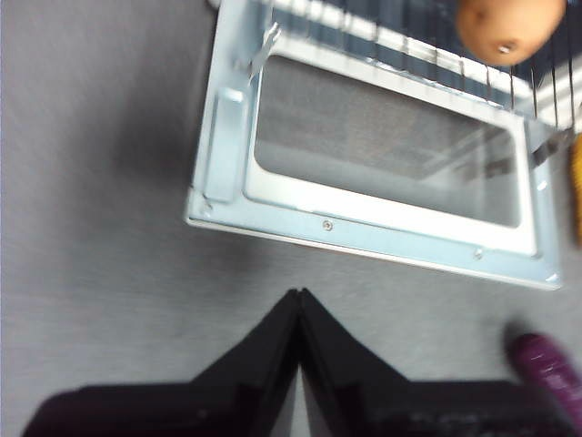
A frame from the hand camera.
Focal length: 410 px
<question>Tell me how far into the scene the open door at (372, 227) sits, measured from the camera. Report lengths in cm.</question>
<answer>I'd say 27.2 centimeters.</answer>
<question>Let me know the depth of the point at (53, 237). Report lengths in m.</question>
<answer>0.241 meters from the camera.</answer>
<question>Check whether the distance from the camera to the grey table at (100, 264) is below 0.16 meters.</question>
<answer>No.</answer>
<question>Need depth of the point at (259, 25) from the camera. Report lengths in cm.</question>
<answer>About 27.0 centimeters from the camera.</answer>
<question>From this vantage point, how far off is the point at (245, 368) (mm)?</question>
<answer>It's roughly 84 millimeters from the lens.</answer>
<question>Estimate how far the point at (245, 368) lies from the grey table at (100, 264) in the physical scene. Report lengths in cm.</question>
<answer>That's roughly 19.5 centimeters.</answer>
